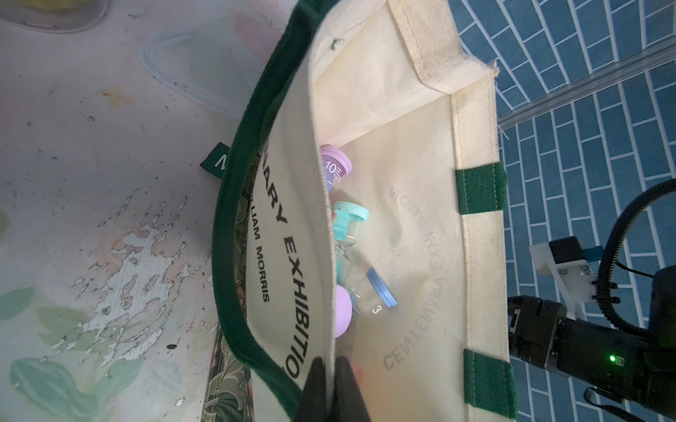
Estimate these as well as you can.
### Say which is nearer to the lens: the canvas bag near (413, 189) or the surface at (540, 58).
the canvas bag near (413, 189)

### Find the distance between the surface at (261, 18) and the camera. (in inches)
approx. 13 inches

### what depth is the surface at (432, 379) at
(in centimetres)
approx. 22 centimetres

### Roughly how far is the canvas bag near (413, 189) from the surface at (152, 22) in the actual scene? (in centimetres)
approx. 33 centimetres

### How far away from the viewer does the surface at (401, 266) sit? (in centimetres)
approx. 28 centimetres

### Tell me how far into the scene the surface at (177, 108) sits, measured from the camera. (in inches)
approx. 10 inches

